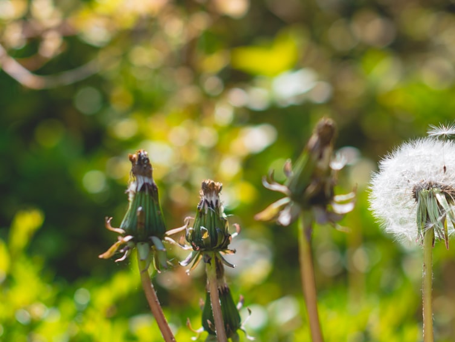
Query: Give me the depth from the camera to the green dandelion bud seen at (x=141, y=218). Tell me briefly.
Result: 26.4 cm, roughly.
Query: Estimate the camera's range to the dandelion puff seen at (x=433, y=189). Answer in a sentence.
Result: That's 27.4 cm.
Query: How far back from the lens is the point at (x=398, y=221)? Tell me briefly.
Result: Close to 28.9 cm.
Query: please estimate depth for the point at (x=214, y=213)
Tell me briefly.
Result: Maybe 26.8 cm.
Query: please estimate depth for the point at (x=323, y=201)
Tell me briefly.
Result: About 26.9 cm.
